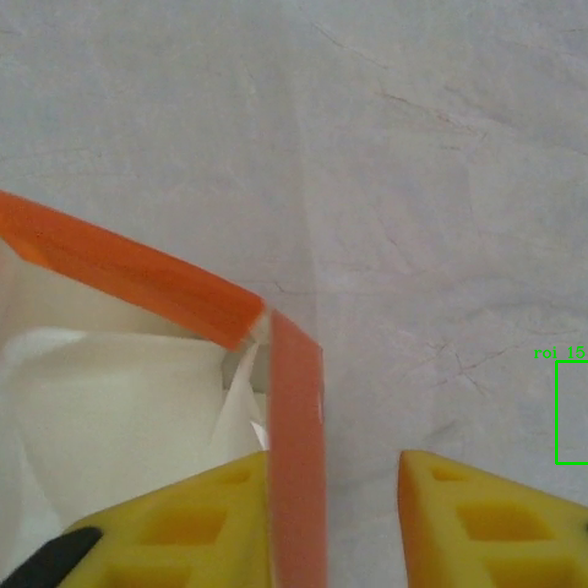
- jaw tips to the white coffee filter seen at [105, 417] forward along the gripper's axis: 7.8 cm.
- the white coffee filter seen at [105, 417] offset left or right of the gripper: Left: 9.0 cm.
